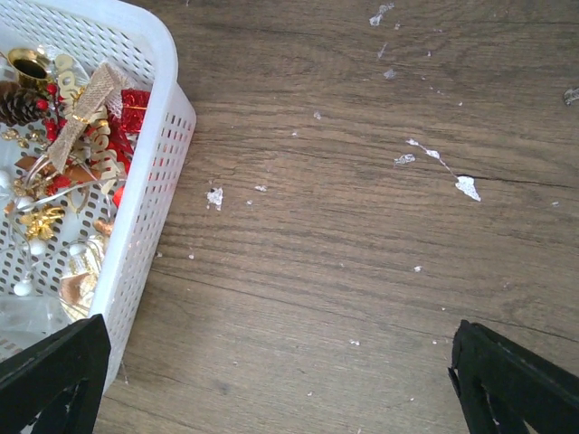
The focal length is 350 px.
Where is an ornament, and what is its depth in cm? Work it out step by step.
Pixel: (136, 99)
Edges: (134, 132), (135, 90)
Size in pixels = √((135 − 134)² + (132 − 90)²) = 42 px
Physical size ≈ 3.3 cm
Depth = focal length × physical size / size in pixels = 350 × 3.3 / 42 = 27.5 cm
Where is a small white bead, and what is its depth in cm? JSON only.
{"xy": [23, 288], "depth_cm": 34.5}
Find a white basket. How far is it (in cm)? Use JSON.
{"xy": [95, 31], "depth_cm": 23.7}
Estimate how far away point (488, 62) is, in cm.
25.5
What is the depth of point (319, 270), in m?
0.291
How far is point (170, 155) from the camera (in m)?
0.269
